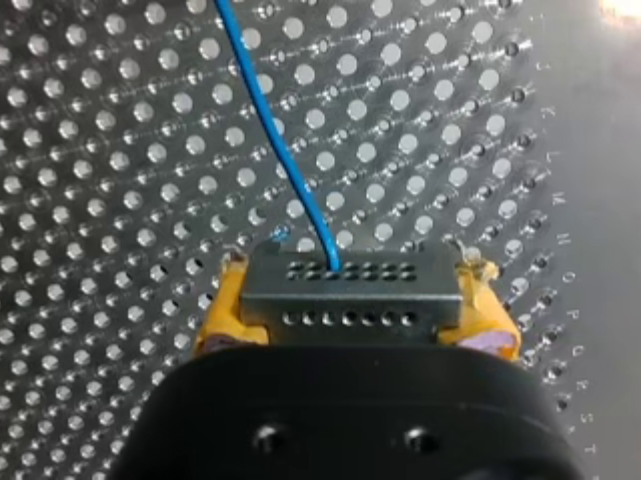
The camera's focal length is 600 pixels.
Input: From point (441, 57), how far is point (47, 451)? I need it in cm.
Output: 32.0 centimetres.
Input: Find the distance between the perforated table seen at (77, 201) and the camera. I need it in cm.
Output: 31.4 centimetres.
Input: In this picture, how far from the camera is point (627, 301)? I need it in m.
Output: 0.287 metres.
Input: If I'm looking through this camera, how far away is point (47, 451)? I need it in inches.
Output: 14.6 inches.
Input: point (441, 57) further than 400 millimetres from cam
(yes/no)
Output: No.
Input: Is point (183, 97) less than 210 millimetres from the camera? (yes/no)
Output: No.
